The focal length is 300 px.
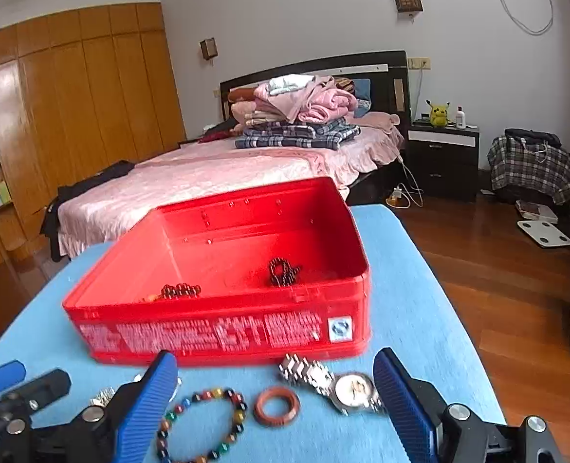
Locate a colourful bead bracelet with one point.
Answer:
[202,430]

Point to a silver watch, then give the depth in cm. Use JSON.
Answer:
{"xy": [348, 387], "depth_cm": 16.7}

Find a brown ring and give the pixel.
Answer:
(276, 406)

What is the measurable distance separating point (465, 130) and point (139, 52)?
350.8cm

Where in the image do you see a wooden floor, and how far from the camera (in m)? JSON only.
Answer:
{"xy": [493, 281], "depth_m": 0.986}

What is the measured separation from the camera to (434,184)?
1796mm

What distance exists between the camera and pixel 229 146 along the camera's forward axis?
5.809 ft

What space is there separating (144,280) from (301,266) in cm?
18.9

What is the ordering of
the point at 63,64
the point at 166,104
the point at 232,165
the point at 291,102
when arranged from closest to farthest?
the point at 232,165 → the point at 291,102 → the point at 63,64 → the point at 166,104

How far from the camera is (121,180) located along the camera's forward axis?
1521 mm

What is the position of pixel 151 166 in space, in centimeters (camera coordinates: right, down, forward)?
(-84.1, -43.7, 174.8)

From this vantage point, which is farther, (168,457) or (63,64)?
(63,64)

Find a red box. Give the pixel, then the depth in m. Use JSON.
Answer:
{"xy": [226, 329], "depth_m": 0.186}

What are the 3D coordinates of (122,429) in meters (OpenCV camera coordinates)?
(-0.043, 0.050, 0.057)

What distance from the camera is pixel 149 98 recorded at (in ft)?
10.32

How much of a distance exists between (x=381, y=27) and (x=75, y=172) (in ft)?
10.35

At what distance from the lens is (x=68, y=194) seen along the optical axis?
1452 mm

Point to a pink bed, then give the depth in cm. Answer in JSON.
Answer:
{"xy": [226, 168], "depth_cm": 113.5}

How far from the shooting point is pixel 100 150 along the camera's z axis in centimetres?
276.7

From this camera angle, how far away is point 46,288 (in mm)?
375

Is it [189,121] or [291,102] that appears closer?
[291,102]

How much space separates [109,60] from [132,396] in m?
3.79

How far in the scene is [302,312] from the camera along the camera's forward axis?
0.586ft
